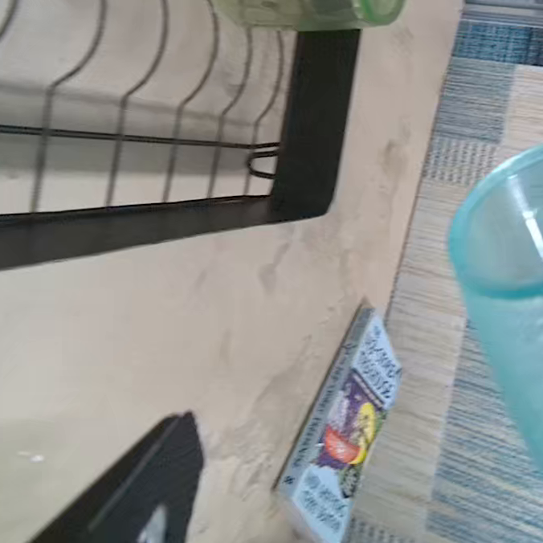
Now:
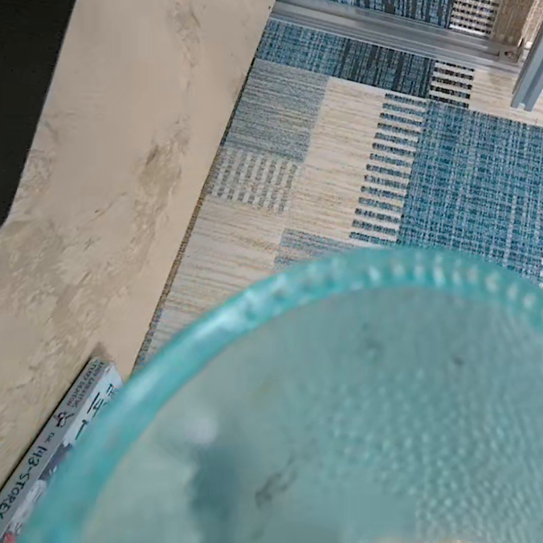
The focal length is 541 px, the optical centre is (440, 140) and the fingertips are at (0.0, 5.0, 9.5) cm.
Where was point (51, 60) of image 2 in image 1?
[349, 88]
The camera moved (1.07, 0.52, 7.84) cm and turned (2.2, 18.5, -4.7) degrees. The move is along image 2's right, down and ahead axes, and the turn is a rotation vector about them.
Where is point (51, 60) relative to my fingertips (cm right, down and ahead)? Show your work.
Same point in image 1: (349, 88)
Lens distortion: small
Corrected for the turn = (349, 88) rotated by (-2.2, -18.5, 4.7) degrees = (157, 88)
Shift in x = 157 - 51 = 106 px
Pixels from centre = 157 - 440 = -283 px
Depth = (focal length · move right - pixels from centre · move ahead) / shift = (541 · 1.07 - (-283) · 7.84) / 106 = (578.87 - (-2218.72)) / 106 = 2797.59 / 106 = 26.4 cm
Right of the camera ≈ -19.0 cm
Down from the camera ≈ -3.7 cm
From the fingertips = (right, down, depth) - fingertips = (-19.0, -3.7, 26.4) - (0.0, 5.0, 9.5) = (-19.0, -8.7, 16.9) cm
Is that point where the fingertips would close? no
